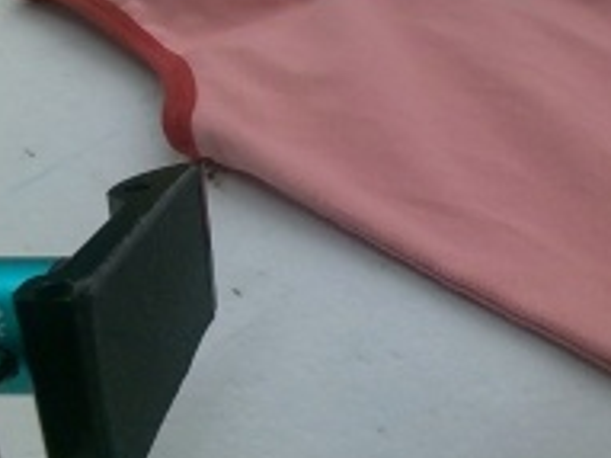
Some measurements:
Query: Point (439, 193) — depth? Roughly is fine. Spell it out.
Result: One hundred eighty-six millimetres.
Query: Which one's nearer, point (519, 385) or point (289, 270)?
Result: Point (519, 385).
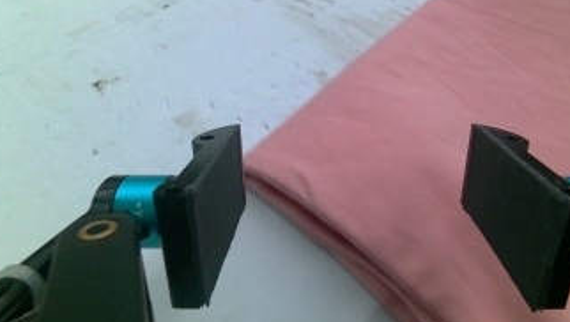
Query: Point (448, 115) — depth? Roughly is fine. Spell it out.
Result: One hundred eighty-six millimetres.
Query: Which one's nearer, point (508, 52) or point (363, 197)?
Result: Point (363, 197).
